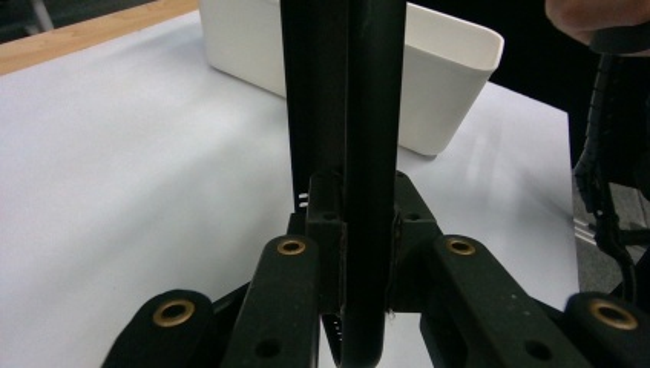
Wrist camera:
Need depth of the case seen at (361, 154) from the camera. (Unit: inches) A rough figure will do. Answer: 3
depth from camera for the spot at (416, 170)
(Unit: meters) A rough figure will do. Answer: 0.30
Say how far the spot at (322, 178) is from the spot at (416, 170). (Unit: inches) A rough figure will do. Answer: 8
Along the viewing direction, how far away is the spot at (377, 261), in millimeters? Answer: 79
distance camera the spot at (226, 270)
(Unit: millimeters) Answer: 205
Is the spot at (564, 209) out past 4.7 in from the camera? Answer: yep
